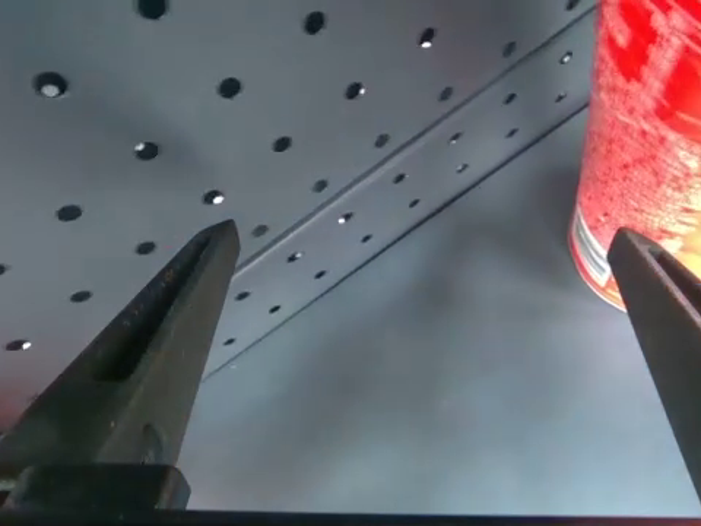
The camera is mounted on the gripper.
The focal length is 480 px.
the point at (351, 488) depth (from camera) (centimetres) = 18.8
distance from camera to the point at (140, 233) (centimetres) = 14.3
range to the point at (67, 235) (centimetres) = 13.2
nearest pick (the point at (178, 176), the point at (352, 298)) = point at (178, 176)
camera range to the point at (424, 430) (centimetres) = 18.6
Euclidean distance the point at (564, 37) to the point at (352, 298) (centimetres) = 13.1
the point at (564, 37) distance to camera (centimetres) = 16.6
